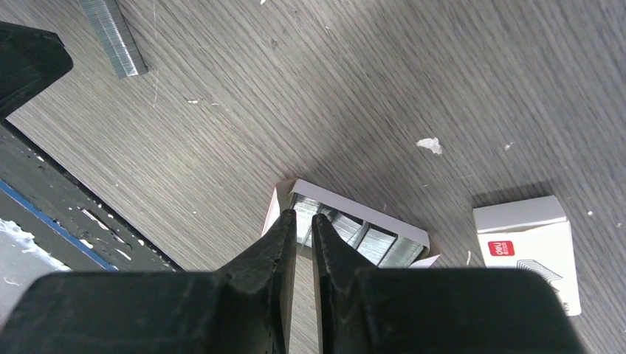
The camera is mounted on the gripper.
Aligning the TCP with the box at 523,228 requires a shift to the right.
